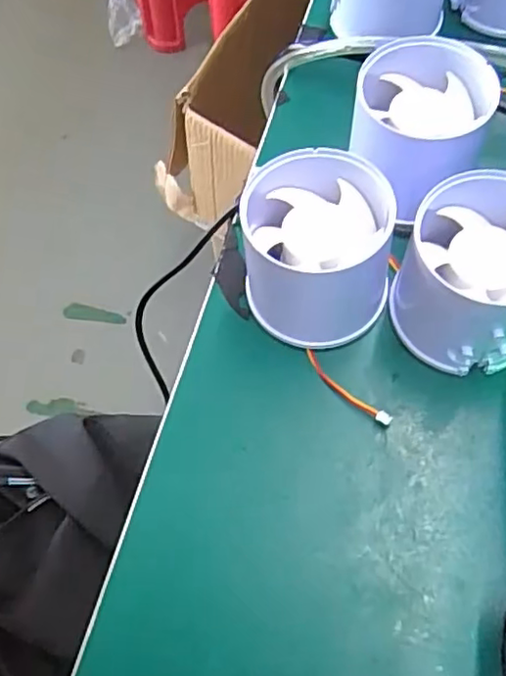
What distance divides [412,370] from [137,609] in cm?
12.6

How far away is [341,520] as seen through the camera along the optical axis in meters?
0.22

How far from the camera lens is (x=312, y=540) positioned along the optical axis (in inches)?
8.56

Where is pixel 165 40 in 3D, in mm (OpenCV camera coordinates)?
(-194, -662, 1407)

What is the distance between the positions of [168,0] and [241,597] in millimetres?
1404

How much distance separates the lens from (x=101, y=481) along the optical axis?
0.40 meters

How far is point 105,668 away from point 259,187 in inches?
6.47

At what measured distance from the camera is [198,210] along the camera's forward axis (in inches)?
33.56

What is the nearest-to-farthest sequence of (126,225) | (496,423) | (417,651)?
(417,651)
(496,423)
(126,225)

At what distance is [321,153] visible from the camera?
22.3 cm

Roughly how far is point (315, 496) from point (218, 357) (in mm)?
63

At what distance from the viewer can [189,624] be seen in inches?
8.37

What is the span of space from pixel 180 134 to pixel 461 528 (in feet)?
2.18

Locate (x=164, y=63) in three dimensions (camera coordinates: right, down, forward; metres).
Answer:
(-0.201, -0.626, 1.442)

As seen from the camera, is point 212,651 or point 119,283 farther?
point 119,283

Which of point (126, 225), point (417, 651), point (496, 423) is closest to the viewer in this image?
point (417, 651)

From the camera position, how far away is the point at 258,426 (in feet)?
0.78

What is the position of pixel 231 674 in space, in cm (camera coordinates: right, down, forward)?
(-0.7, 10.4, 20.7)

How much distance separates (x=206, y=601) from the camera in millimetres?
214

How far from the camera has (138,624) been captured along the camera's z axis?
213mm

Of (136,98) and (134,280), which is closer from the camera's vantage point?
(136,98)

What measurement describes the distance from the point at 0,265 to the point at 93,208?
455mm

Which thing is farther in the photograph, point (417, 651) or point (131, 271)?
point (131, 271)
